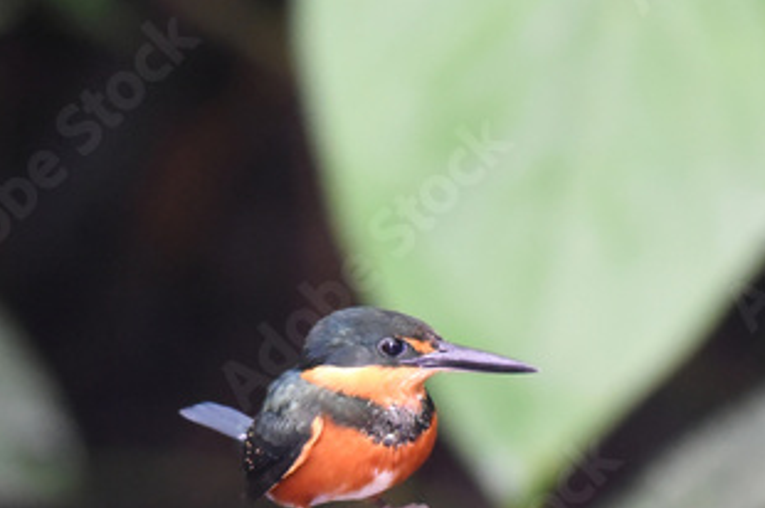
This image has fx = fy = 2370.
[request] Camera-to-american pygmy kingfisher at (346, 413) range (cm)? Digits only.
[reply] 57.6
